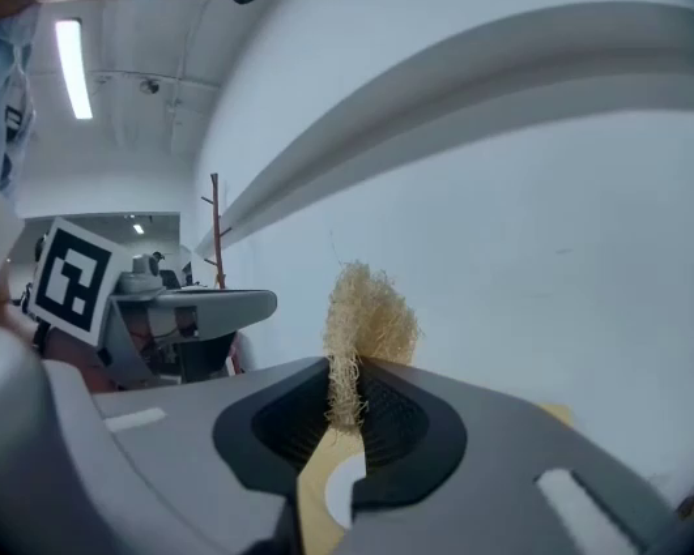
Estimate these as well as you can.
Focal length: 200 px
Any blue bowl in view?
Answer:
no
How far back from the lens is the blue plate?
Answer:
I can't find the blue plate in this picture.
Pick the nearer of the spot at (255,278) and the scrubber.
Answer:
the scrubber
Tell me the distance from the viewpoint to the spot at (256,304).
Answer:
approx. 16.3cm
